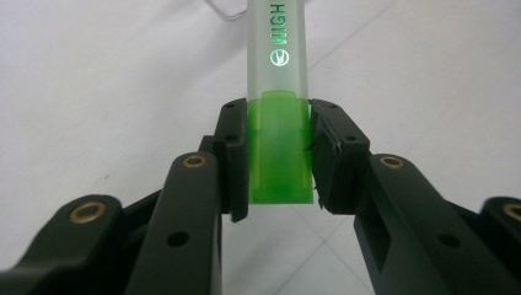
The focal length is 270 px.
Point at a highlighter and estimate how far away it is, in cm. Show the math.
Location: (280, 148)
Endpoints: (247, 102), (307, 101)
Span in pixels = √((307 − 247)² + (102 − 101)²) = 60 px
Actual span ≈ 2.2 cm
Distance = focal length × actual span ÷ span in pixels = 270 × 2.2 ÷ 60 = 9.9 cm
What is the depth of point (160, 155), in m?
0.17
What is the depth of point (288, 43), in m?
0.10
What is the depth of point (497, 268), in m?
0.05
